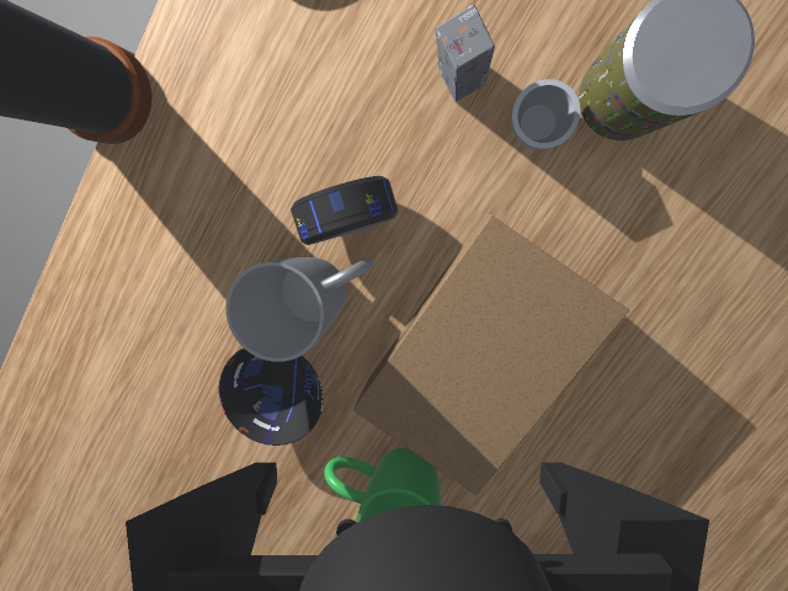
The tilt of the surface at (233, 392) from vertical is 28 deg.
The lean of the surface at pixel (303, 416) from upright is 29 deg.
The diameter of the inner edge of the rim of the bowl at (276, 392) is 9.6 centimetres.
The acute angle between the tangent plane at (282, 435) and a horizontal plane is 63 deg.
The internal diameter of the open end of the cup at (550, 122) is 4.3 centimetres.
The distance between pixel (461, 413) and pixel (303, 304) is 18.2 centimetres.
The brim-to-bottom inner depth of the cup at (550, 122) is 3.4 centimetres.
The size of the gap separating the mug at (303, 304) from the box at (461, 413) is 5.3 centimetres.
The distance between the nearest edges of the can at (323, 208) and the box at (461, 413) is 6.1 centimetres.
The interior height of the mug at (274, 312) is 9.8 centimetres.
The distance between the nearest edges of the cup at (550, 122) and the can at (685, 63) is 0.9 centimetres.
